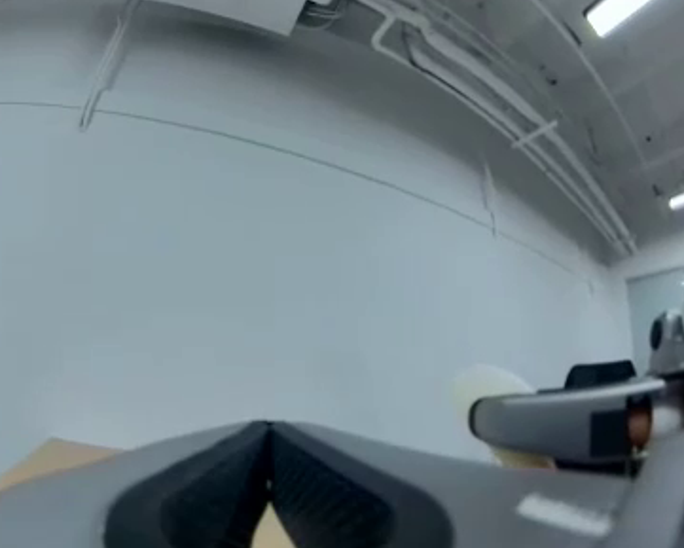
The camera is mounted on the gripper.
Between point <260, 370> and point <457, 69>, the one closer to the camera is point <260, 370>.
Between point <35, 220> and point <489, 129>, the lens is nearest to point <35, 220>.
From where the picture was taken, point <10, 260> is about 54.2 centimeters away.
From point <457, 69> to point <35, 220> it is 218.2 centimeters.
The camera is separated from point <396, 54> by 135.9 centimeters.
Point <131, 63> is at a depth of 94.3 centimeters.
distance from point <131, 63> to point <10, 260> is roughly 108.5 centimeters
